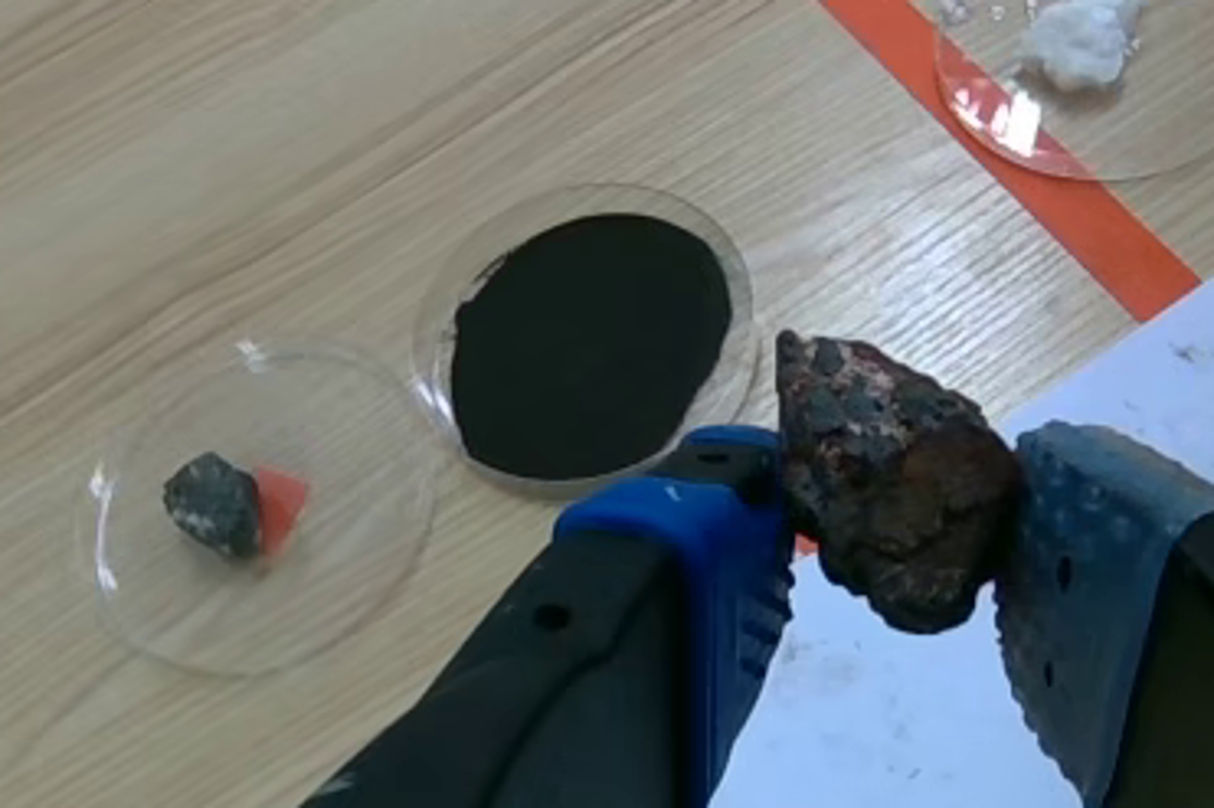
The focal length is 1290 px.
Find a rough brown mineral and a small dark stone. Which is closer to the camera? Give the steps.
Rough brown mineral: pixel (891, 482), depth ≈ 13.9 cm
Small dark stone: pixel (207, 502), depth ≈ 30.4 cm
Depths: 13.9 < 30.4
Answer: rough brown mineral
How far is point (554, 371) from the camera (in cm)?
32.5
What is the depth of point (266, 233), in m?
0.36
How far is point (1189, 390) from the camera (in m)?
0.30
